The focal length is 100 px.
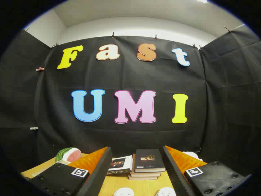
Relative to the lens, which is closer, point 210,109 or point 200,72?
point 210,109

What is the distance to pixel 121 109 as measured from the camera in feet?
2.825

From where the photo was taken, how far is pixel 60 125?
2.633 feet

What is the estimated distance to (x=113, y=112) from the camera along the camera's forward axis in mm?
857

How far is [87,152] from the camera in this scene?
30.55 inches

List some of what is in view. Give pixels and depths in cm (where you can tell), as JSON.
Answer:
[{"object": "watermelon-slice toy", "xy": [68, 154], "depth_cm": 47.6}, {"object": "glossy magazine", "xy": [119, 164], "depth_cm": 46.5}, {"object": "counter", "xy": [142, 189]}]

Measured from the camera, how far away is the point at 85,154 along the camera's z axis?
2.343 feet

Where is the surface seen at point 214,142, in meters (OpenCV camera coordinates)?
(0.846, 0.501, 0.665)

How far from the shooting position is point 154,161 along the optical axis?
453mm

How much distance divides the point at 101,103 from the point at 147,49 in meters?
0.764

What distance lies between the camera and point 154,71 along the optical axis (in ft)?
2.988

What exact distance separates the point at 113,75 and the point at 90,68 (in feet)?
0.837

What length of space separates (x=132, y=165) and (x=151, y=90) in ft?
2.278

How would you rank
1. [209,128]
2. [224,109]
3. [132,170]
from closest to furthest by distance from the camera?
[132,170]
[224,109]
[209,128]

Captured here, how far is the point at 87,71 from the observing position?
0.903 metres

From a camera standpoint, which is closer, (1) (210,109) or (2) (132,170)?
(2) (132,170)

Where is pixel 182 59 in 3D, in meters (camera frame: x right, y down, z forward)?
(0.554, -0.503, 0.937)

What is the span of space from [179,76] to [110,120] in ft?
2.659
